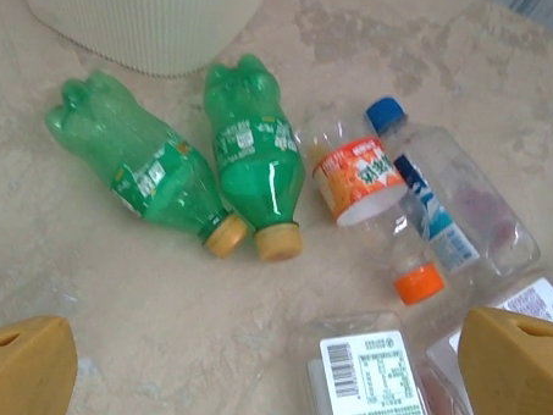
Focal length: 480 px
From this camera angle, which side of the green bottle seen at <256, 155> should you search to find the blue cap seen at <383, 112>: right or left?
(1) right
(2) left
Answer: 1
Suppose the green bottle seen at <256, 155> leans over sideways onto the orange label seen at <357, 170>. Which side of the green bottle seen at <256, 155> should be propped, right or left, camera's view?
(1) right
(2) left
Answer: 1
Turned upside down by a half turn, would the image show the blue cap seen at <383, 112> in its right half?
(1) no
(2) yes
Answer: 1
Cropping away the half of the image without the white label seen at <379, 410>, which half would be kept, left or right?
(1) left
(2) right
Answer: 2
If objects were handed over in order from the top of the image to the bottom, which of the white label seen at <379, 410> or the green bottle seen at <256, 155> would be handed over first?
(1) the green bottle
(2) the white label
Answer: 1
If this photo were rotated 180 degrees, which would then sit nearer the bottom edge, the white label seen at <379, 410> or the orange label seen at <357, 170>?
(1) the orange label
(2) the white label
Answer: 1
